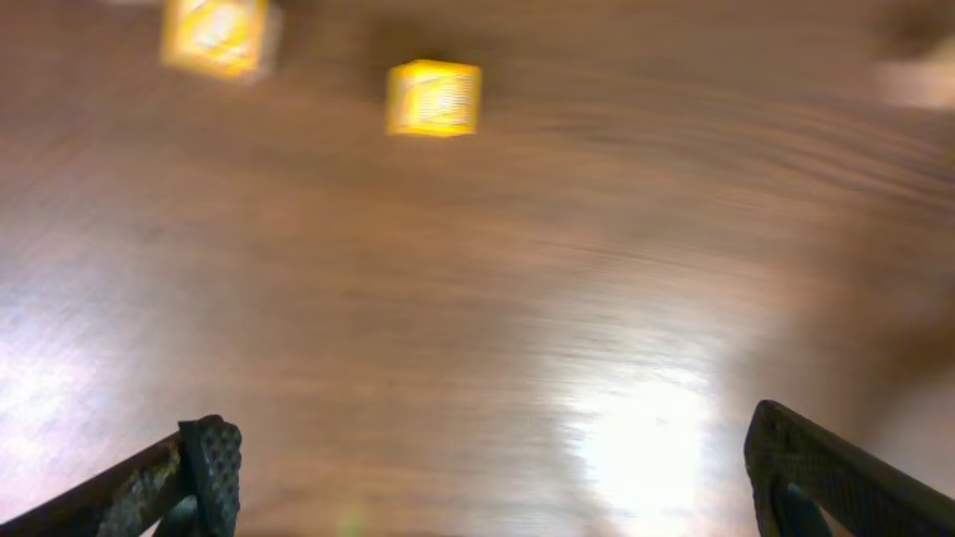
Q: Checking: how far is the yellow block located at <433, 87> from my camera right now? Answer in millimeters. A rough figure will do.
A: 227
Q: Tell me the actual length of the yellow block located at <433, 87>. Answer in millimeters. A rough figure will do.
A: 47
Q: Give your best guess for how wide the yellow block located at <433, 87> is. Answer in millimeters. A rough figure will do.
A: 33
